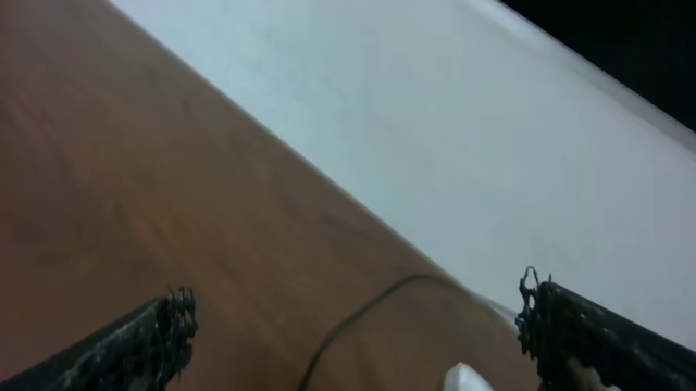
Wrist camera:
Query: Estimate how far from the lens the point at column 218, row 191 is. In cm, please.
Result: roughly 43.8 cm
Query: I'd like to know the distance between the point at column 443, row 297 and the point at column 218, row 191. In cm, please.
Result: roughly 35.4 cm
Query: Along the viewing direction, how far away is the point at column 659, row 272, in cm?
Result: roughly 50.9 cm
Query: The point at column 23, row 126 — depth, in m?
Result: roughly 0.356 m
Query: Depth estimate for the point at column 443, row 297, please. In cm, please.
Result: roughly 52.7 cm
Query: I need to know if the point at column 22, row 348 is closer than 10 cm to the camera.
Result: no
